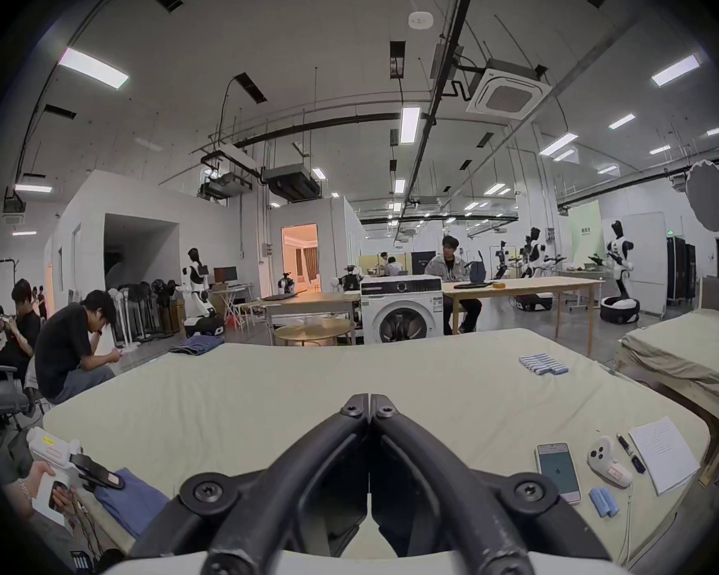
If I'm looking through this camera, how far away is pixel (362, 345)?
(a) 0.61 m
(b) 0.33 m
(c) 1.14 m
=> c
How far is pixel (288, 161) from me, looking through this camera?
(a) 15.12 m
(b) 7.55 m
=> b
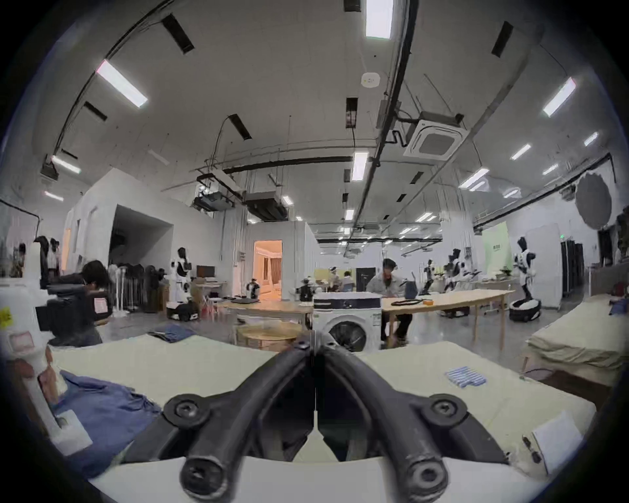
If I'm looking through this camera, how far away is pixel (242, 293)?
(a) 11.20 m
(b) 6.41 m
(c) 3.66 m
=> b
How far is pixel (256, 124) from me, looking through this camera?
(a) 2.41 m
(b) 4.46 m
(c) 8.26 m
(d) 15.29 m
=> b
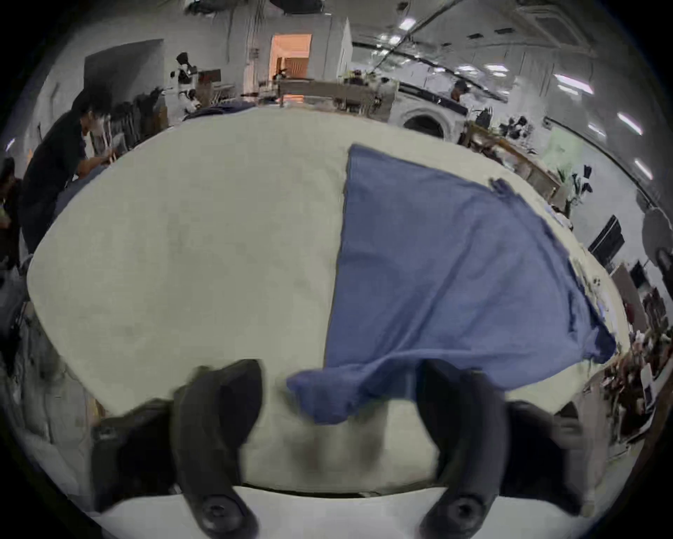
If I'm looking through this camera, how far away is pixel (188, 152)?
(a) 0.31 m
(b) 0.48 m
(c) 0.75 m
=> a
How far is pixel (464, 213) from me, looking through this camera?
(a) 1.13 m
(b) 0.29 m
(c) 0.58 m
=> b
